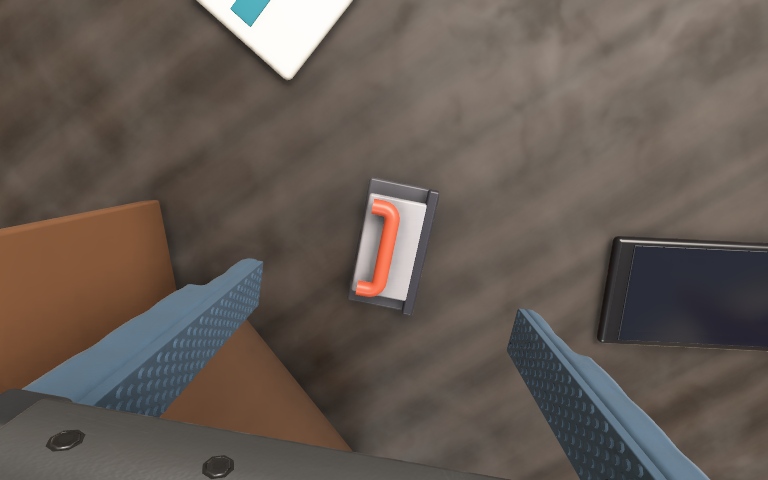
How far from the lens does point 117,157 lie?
0.919ft

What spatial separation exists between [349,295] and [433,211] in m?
0.09

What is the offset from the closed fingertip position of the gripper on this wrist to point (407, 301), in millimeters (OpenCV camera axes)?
(15, 9, 79)

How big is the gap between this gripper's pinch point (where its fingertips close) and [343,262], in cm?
9.4

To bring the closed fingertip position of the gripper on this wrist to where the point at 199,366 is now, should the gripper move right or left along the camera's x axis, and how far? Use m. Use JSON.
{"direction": "left", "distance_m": 0.066}

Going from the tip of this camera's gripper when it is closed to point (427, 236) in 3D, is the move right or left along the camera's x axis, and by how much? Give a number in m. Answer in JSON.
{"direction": "right", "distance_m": 0.028}

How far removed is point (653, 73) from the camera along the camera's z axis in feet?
0.86

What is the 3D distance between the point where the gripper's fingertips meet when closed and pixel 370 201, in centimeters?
8.8

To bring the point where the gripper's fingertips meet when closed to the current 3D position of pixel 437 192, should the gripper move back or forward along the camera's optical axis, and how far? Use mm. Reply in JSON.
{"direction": "forward", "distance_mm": 62}

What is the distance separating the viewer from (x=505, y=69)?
263mm

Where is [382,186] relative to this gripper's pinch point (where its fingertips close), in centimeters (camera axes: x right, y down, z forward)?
(-0.3, -7.0, 6.9)

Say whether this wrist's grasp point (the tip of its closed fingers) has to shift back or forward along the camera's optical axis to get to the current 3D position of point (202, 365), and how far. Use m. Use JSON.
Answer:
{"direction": "back", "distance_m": 0.061}

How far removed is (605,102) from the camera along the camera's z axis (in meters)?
0.27

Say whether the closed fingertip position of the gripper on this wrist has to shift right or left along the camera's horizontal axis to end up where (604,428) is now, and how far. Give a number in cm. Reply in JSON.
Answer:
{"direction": "right", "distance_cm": 6.3}

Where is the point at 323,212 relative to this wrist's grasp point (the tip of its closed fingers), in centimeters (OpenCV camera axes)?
(-4.4, -5.3, 8.0)

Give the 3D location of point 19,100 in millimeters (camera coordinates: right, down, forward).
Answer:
(-246, -94, 274)

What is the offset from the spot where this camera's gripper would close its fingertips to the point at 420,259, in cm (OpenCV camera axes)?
(2.3, -2.0, 7.2)

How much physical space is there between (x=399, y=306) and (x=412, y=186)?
86mm

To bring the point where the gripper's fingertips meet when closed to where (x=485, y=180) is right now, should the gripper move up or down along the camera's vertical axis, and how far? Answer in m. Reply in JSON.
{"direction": "up", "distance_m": 0.075}
